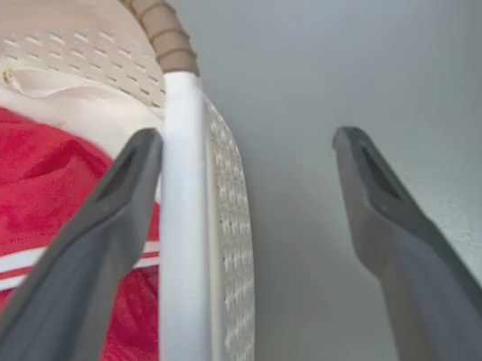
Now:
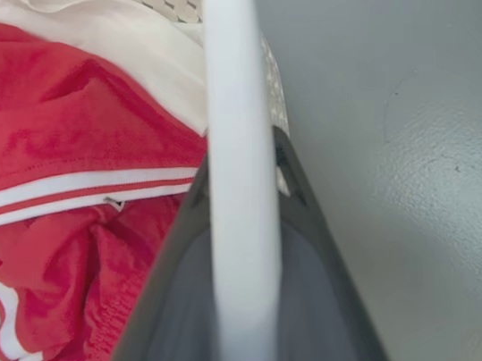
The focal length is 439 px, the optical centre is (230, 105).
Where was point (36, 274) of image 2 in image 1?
hidden
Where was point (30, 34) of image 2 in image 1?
[18, 115]
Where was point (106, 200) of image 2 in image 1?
hidden
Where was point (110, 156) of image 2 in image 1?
hidden
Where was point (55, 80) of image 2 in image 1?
[39, 159]
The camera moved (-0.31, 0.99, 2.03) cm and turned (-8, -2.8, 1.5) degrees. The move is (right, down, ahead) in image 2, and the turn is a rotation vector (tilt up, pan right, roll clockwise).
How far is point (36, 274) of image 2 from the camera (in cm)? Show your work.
Same point in image 1: hidden, so can't triangulate
Estimated depth ~ 16.9 cm
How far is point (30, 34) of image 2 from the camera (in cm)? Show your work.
Same point in image 1: (18, 115)
Lens distortion: small
With the camera's turn undone = (18, 115) rotated by (8, 2.8, -1.5) degrees = (42, 59)
Parallax in y = 59 - 34 = 25 px
Pixels from centre = 59 - 105 = -46 px
Depth = (focal length * move down - pixels from centre * move ahead) / parallax = (439 * 0.99 - (-46) * 2.03) / 25 = (434.61 - (-93.38)) / 25 = 527.99 / 25 = 21.1 cm
